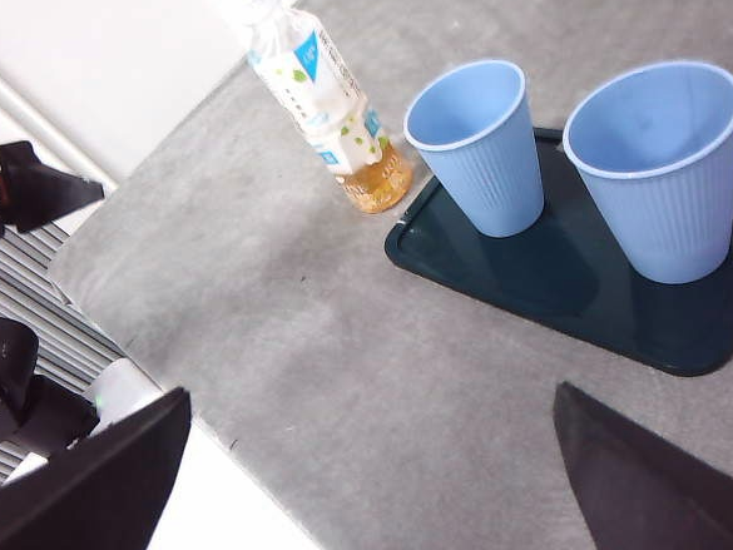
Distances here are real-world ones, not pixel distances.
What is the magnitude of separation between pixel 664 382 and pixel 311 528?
0.232m

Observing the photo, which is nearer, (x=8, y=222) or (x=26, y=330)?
(x=8, y=222)

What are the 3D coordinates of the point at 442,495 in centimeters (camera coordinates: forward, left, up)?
(33.8, -4.5, -13.1)

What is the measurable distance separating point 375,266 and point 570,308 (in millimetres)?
173

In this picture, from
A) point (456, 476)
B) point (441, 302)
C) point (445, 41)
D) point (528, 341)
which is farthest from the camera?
point (445, 41)

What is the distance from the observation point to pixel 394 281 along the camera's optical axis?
459 millimetres

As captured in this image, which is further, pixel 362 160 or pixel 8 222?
pixel 362 160

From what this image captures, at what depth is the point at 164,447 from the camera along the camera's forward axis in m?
0.110

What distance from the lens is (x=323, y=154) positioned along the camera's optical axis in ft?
1.537

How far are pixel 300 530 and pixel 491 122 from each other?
1.010 ft

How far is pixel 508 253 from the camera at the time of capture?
16.33 inches

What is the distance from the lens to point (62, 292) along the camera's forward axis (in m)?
0.740

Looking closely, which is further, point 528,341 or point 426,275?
point 426,275

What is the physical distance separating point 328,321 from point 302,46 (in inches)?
8.37

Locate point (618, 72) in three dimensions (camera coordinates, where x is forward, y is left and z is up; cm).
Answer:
(47.4, -21.2, 17.1)

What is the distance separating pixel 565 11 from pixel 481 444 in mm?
442

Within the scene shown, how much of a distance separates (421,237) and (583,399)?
0.362 meters

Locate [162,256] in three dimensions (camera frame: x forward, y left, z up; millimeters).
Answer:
(667, 240, 22)

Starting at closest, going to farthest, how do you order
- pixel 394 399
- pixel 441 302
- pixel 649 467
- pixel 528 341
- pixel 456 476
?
pixel 649 467 → pixel 456 476 → pixel 528 341 → pixel 394 399 → pixel 441 302

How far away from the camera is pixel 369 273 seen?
1.572ft

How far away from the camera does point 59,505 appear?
0.080m

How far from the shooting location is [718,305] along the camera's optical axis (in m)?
0.319

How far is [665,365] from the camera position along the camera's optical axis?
313 mm
